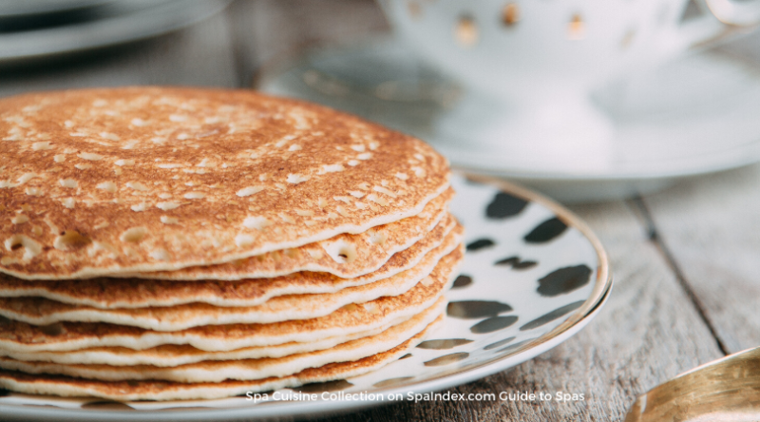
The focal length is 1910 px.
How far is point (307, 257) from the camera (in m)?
0.489
